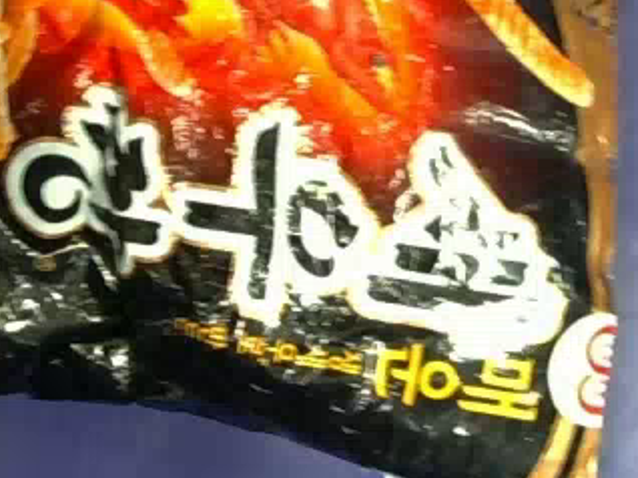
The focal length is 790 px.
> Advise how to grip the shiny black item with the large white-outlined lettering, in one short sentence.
Grip it gently so the contents aren't crushed and the packaging doesn't tear.
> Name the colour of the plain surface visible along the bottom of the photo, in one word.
Purple
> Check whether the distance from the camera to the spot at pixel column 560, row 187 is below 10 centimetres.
no
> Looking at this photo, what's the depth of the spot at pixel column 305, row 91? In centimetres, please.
17.3
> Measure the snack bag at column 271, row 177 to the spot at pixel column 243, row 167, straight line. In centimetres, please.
0.6
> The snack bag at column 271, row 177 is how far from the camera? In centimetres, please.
17.1
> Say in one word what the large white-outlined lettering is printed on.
Bag
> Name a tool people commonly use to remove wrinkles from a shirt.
A clothes iron
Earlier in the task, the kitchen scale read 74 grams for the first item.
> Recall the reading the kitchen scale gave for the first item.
74 grams
